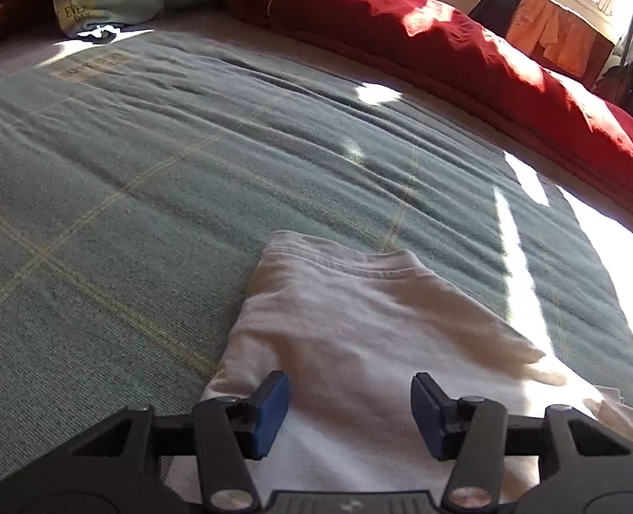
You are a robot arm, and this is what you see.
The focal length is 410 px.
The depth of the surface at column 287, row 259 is 20.6 cm.
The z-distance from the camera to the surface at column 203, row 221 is 23.8 cm.
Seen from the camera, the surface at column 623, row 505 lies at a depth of 4.3 cm.
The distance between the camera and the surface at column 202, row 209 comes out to 24.5 cm.
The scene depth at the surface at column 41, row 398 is 13.2 cm.
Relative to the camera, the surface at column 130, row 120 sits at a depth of 30.3 cm.
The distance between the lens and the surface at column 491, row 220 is 36.9 cm.
